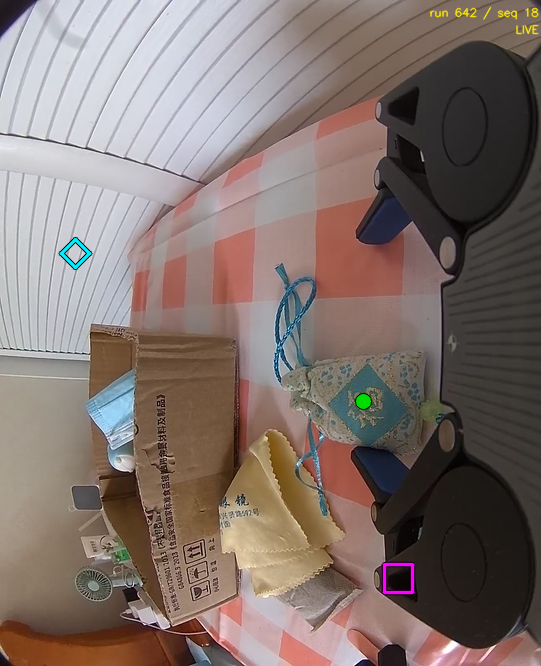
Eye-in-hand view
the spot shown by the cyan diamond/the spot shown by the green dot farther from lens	spot shown by the cyan diamond
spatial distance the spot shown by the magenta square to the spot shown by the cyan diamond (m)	0.571
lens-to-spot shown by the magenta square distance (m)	0.073
